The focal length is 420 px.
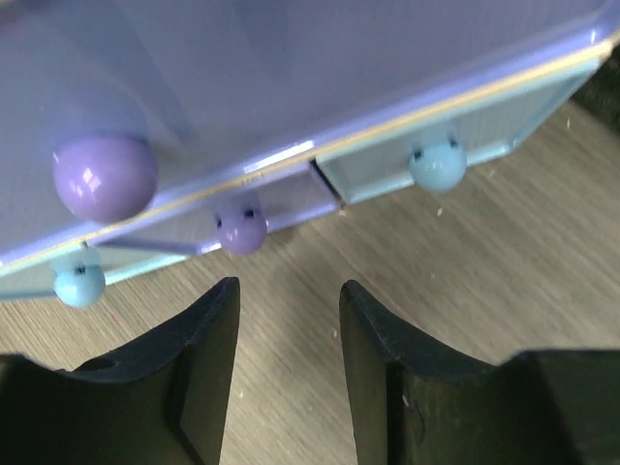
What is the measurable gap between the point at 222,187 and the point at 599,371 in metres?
0.096

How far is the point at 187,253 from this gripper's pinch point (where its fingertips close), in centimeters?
6.1

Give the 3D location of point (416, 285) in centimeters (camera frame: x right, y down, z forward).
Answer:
(4.6, 2.3, 18.2)

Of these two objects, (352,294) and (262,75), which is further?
(352,294)

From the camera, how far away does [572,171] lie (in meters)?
0.174

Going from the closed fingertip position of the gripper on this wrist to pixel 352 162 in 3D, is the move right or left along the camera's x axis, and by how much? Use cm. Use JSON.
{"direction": "right", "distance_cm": 2.1}

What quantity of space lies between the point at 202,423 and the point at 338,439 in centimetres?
11.1

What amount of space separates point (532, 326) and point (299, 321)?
9.7 cm

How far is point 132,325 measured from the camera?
0.675ft

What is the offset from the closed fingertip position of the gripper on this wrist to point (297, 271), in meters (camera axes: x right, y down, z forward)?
(0.003, -0.002, 0.043)

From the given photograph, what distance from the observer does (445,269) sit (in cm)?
18.0

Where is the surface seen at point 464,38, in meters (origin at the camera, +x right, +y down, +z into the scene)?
(0.031, -0.040, 0.086)

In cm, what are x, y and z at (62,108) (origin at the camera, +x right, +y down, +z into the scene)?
(-4.2, -2.1, 6.9)

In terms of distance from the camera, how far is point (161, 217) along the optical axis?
0.401 feet

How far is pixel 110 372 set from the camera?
0.065 m

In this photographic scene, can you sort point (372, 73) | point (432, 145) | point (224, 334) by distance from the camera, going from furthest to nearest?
point (432, 145), point (224, 334), point (372, 73)

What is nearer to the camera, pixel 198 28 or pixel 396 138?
pixel 198 28

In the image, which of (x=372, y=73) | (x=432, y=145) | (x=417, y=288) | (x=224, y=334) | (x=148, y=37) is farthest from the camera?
(x=417, y=288)

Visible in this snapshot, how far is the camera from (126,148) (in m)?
0.079

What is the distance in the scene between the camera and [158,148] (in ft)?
0.298

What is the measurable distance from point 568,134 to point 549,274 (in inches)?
2.30

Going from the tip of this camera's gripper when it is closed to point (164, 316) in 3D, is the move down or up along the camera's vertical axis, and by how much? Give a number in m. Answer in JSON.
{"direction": "down", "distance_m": 0.021}

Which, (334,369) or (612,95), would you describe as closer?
(612,95)

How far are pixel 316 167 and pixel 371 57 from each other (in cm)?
4.4

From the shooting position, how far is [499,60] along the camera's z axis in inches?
3.85

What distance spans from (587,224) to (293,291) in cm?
12.5

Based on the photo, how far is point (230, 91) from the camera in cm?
8.0
